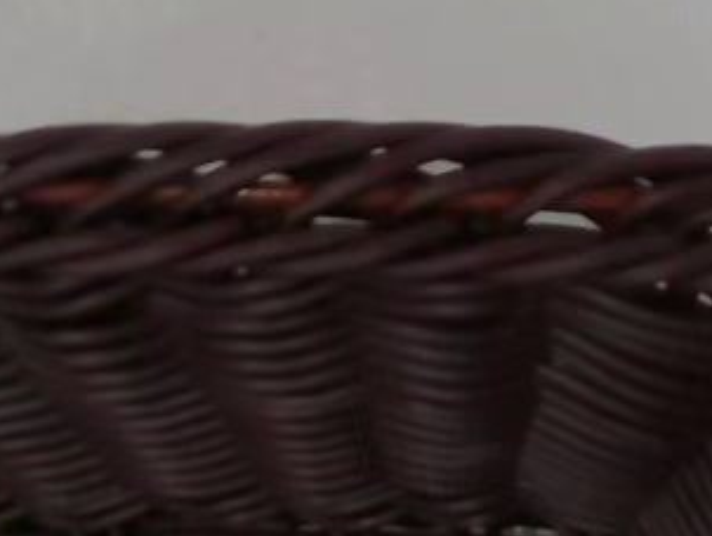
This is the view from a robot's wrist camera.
[request] How far away does point (x=510, y=31) sit from the point where this was shot, in inches?
[reply] approximately 11 inches
[request] what's the real distance point (x=135, y=86) to point (x=510, y=31)
(in inches)
[reply] approximately 3 inches
[request] Guess how far point (x=496, y=76) is from the lens. (in inches)
[reply] approximately 10 inches
[request] How far does the camera sit from point (x=526, y=88), in inches?
[reply] approximately 10 inches
[request] depth from camera for point (x=281, y=41)
(in inches)
[reply] approximately 11 inches
